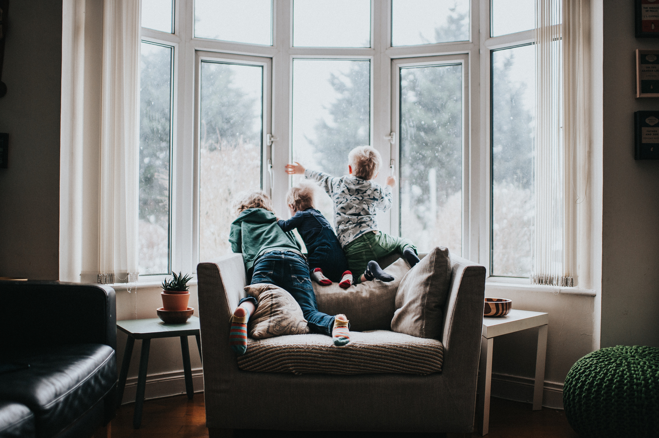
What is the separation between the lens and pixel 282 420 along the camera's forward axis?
1.65 meters

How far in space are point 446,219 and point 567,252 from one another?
0.73 meters

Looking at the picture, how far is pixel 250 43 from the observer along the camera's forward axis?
277 cm

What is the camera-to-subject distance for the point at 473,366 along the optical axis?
168cm

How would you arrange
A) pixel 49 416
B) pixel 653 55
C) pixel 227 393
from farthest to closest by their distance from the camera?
pixel 653 55
pixel 227 393
pixel 49 416

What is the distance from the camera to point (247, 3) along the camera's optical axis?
2791mm

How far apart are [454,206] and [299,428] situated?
5.54 feet

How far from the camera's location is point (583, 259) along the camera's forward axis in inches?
89.3

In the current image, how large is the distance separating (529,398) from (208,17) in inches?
117

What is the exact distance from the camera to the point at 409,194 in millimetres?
2834

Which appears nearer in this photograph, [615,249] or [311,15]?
[615,249]

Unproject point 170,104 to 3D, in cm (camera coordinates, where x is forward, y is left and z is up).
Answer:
(264, 98, 71)

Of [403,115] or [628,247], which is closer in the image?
[628,247]

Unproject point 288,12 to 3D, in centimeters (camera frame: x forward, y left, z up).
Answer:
(280, 27, 135)

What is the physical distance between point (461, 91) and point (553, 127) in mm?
639

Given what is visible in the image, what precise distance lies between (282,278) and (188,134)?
3.97 ft

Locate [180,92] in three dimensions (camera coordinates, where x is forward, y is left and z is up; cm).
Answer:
(264, 91, 78)

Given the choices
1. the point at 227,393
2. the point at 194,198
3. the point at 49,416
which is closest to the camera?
the point at 49,416

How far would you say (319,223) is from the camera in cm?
244

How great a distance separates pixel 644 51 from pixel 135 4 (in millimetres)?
2647

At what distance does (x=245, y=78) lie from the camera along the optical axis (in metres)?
2.79

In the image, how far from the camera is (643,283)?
2.12 meters

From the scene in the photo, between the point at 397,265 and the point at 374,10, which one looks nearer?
the point at 397,265
